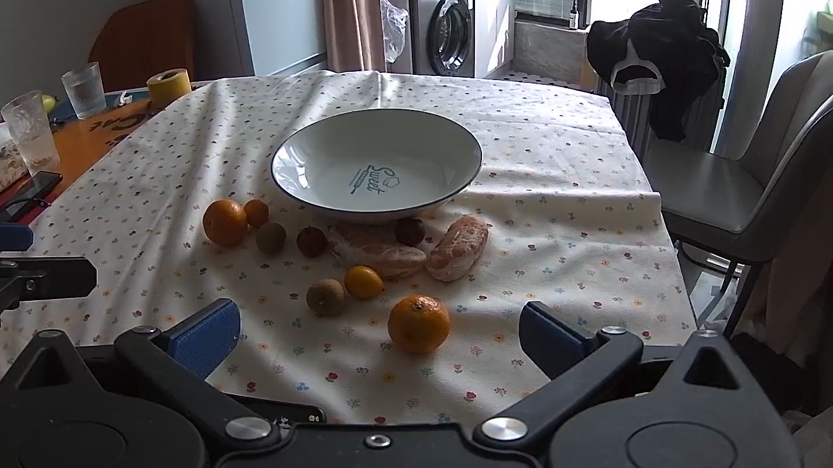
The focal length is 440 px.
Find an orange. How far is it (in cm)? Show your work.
Pixel: (418, 323)
Edge pixels: (388, 324), (450, 324)
Size in pixels = 450 - 388 = 62 px
True size: about 4.0 cm
Distance from the camera = focal length * true size / size in pixels = 440 * 4.0 / 62 = 28.4 cm
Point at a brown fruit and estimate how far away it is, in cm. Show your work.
Pixel: (324, 297)
Edge pixels: (306, 297), (344, 297)
Size in pixels = 344 - 306 = 38 px
True size: about 2.8 cm
Distance from the camera = focal length * true size / size in pixels = 440 * 2.8 / 38 = 32.4 cm
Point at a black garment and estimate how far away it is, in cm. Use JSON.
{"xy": [668, 35], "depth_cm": 99.2}
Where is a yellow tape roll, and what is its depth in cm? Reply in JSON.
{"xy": [168, 86], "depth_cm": 70.1}
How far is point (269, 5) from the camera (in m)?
1.203
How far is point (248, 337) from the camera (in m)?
0.291
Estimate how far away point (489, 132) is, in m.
0.535
